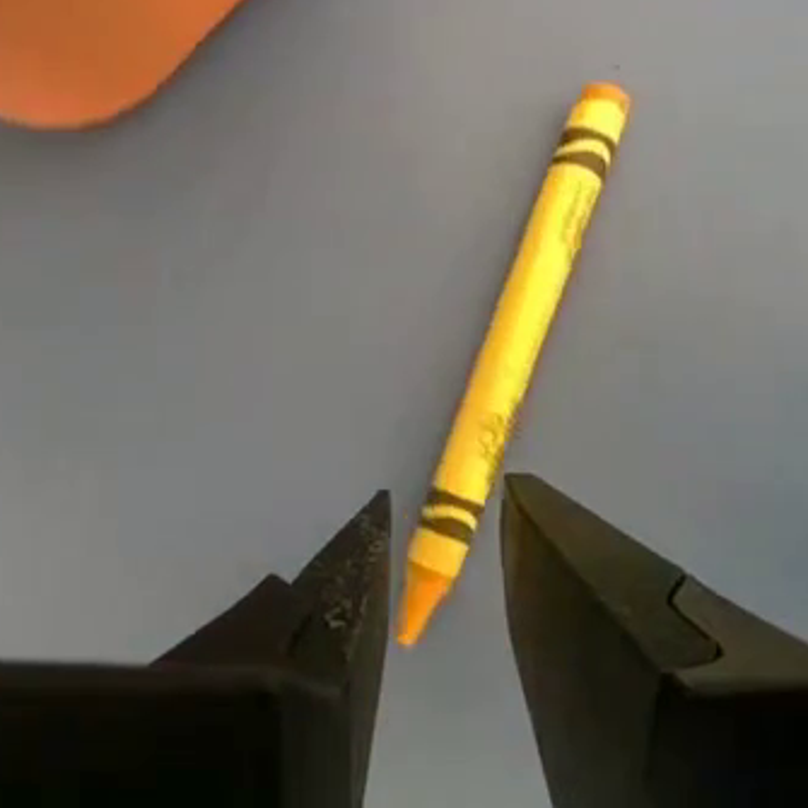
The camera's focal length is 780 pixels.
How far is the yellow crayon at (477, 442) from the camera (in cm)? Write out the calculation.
Actual size ≈ 10.0 cm
Edges: (402, 645), (610, 84)
Size in pixels = sqrt((610 - 402)^2 + (645 - 84)^2) = 598 px
Distance = focal length * actual size / size in pixels = 780 * 10.0 / 598 = 13.0 cm
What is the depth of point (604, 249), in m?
0.133
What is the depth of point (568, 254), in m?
0.129
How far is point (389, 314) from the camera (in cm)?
13.4
